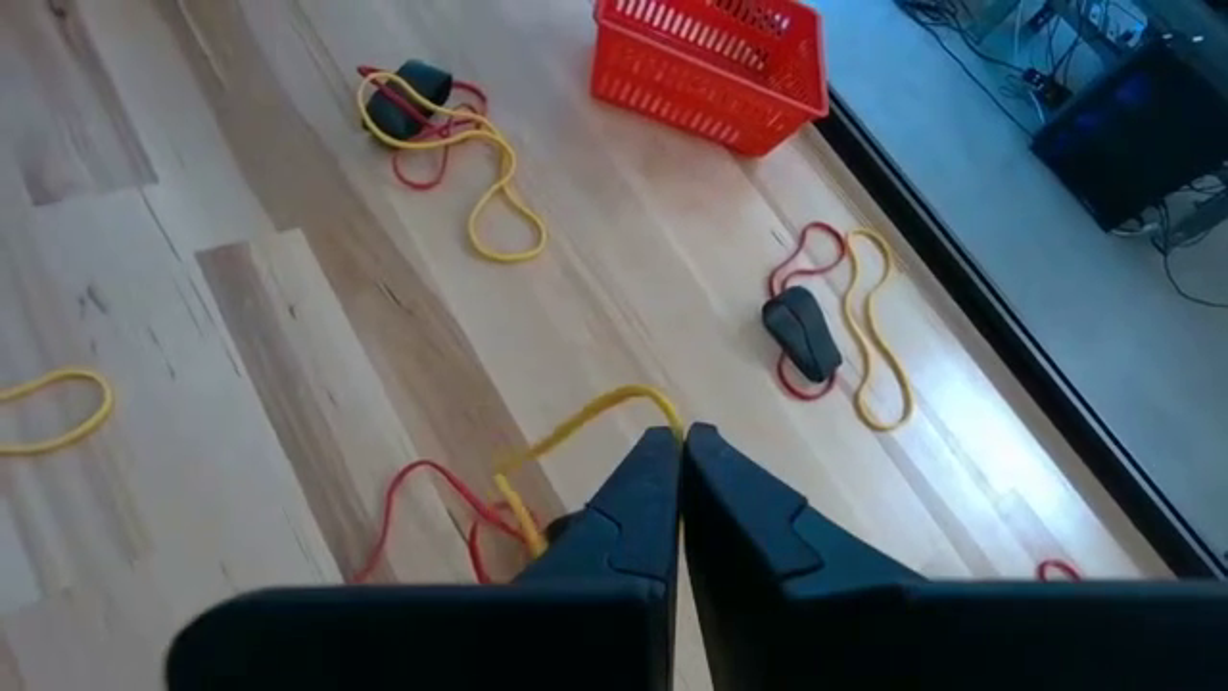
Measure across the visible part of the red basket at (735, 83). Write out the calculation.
Real size ≈ 14.8 cm
Edge pixels: (593, 77), (824, 77)
Apparent size = 824 - 593 = 231 px
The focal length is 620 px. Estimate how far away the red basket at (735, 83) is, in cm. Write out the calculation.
Depth = focal length × real size / apparent size = 620 × 14.8 / 231 = 39.7 cm
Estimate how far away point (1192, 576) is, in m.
0.378
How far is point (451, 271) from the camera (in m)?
0.303
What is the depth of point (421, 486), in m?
0.253
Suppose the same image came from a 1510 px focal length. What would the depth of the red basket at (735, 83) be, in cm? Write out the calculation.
Depth = focal length × real size / apparent size = 1510 × 14.8 / 231 = 96.7 cm
